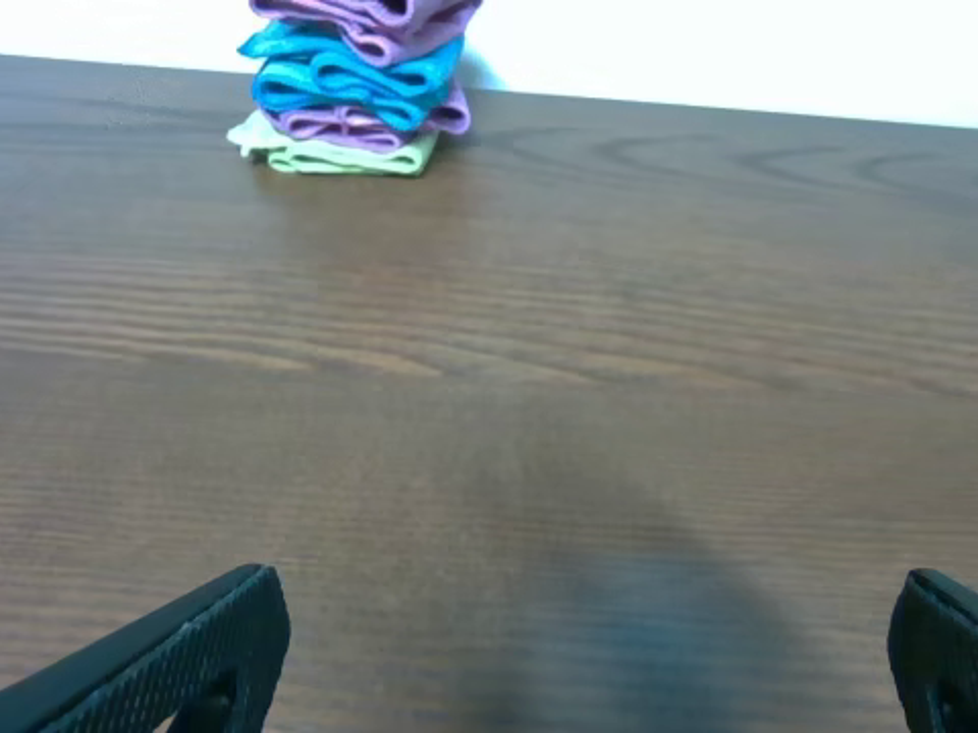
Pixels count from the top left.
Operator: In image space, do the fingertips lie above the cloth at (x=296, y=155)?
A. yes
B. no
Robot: B
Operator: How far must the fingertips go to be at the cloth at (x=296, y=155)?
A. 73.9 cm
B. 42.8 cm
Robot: B
